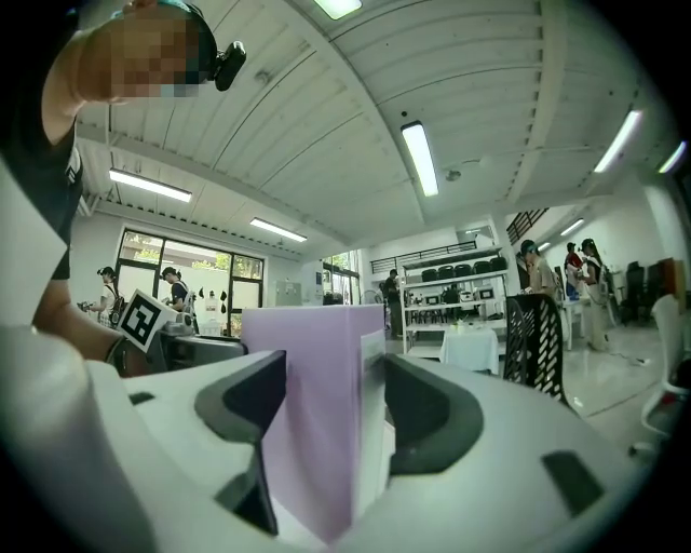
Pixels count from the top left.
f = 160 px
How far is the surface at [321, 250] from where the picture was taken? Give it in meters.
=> 4.818 m
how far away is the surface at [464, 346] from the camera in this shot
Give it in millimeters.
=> 1585 mm
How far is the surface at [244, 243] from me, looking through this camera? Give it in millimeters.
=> 3760 mm
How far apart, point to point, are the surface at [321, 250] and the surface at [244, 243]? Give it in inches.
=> 84.2 in
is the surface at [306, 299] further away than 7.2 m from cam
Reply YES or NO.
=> NO
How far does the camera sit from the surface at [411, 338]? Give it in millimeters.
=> 3125 mm
